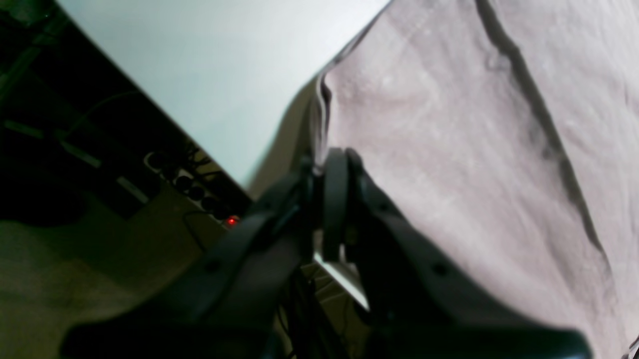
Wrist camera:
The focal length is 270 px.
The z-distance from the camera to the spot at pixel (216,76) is 12 centimetres.
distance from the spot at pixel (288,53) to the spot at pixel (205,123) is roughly 5 centimetres
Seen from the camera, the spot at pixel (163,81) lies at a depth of 11 centimetres.
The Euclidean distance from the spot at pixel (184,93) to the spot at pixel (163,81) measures 1 centimetre.
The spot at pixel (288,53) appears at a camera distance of 13 centimetres.
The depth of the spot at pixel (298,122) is 13 centimetres.
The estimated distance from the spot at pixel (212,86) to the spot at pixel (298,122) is 4 centimetres.
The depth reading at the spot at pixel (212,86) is 12 centimetres.
